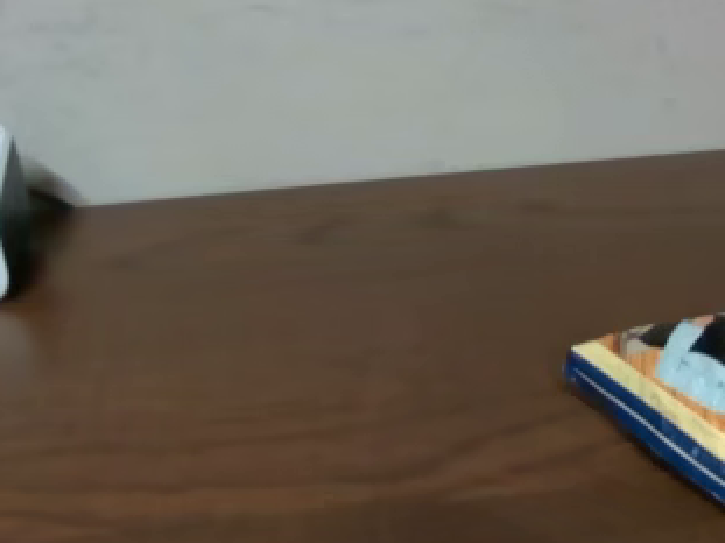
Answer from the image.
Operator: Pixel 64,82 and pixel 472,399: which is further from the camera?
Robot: Pixel 64,82
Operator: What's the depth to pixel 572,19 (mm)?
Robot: 564 mm
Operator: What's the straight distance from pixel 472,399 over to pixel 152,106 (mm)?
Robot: 341 mm
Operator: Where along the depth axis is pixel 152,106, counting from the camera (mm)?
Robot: 566 mm
